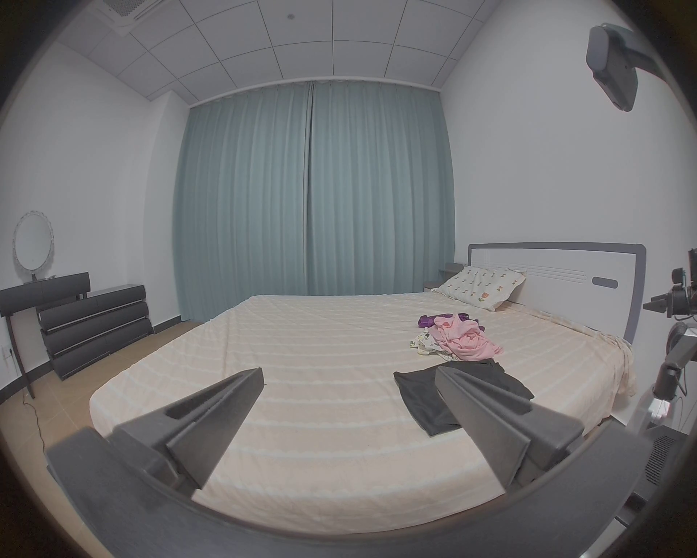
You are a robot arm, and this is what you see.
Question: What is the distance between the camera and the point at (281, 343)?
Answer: Roughly 71.8 centimeters.

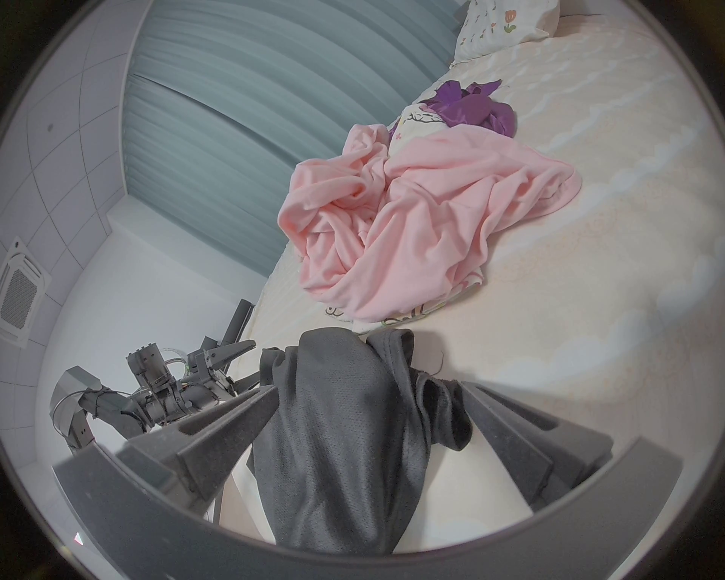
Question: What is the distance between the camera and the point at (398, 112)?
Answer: Roughly 96.4 centimeters.

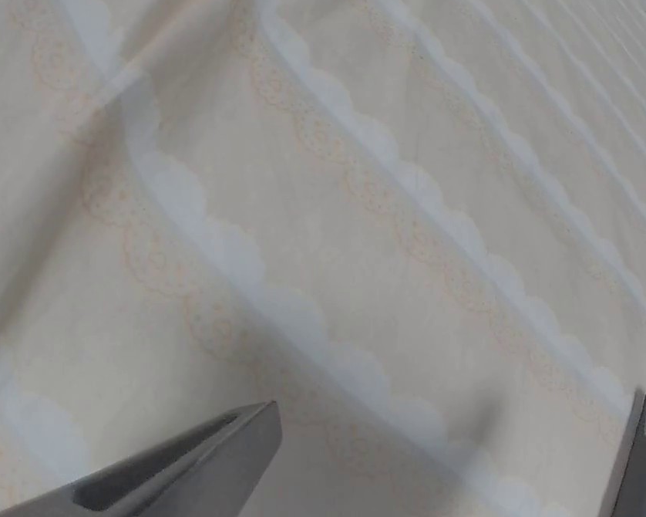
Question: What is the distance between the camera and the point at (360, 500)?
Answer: Roughly 12.3 centimeters.

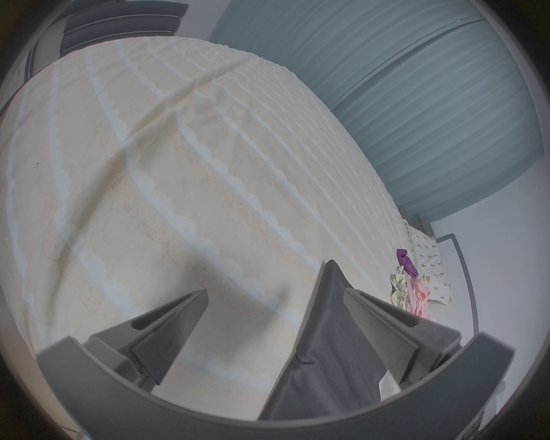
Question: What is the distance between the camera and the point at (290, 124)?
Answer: Roughly 32.5 centimeters.

